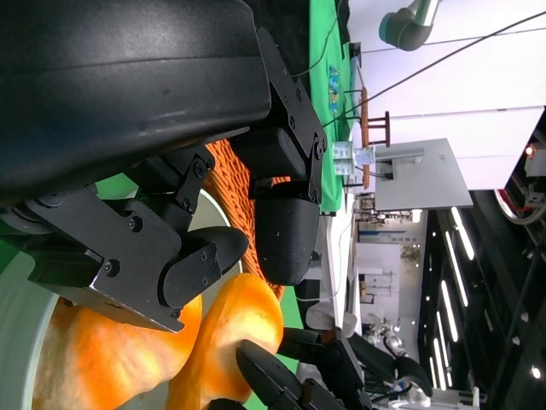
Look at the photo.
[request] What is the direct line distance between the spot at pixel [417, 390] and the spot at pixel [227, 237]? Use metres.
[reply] 2.3 meters
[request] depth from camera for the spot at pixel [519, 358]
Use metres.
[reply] 4.7 meters
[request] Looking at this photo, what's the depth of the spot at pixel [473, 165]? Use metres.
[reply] 2.0 meters
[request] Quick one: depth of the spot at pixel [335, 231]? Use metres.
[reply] 1.3 meters
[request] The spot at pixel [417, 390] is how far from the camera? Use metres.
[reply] 2.0 meters
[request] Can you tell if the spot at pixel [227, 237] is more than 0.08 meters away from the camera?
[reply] Yes
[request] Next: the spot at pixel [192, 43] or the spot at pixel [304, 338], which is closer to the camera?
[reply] The spot at pixel [192, 43]
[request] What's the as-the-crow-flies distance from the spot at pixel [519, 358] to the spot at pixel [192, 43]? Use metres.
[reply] 6.2 meters
